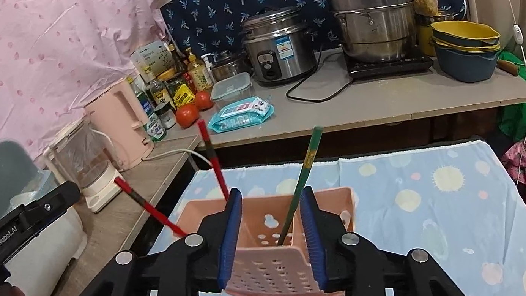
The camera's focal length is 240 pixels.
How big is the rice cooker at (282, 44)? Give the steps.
Real size ≈ 23.5 cm
Edge pixels: (248, 57), (310, 35)
Apparent size = sqrt((310 - 248)^2 + (57 - 35)^2) = 66 px
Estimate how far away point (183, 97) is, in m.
0.938
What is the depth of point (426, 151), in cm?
39.3
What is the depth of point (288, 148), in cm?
61.7
